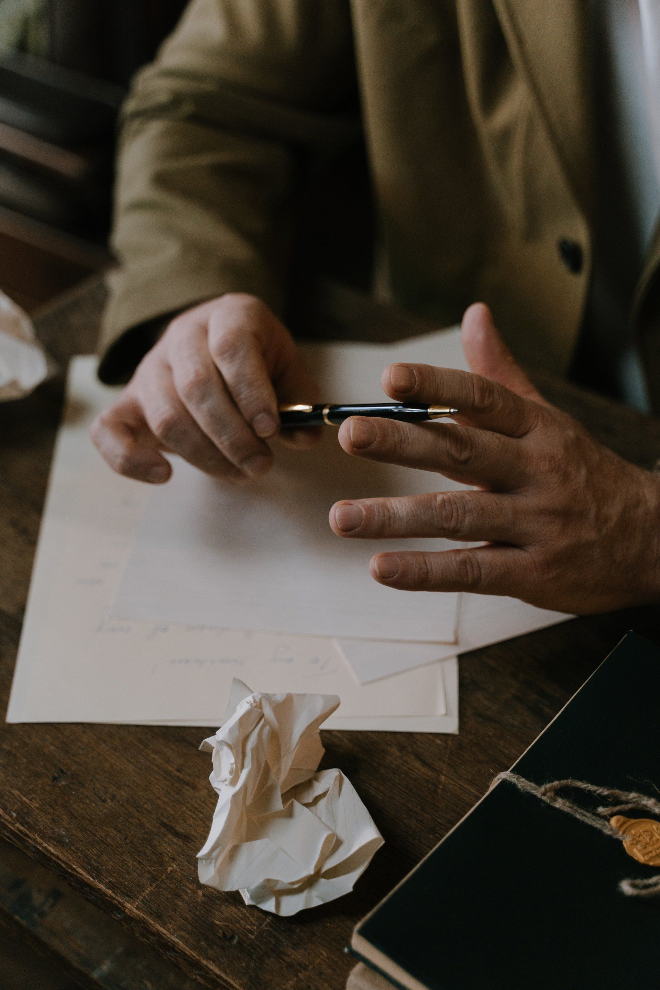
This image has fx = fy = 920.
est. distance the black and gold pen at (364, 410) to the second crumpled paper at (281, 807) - 21 centimetres.
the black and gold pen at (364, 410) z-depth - 49 centimetres.
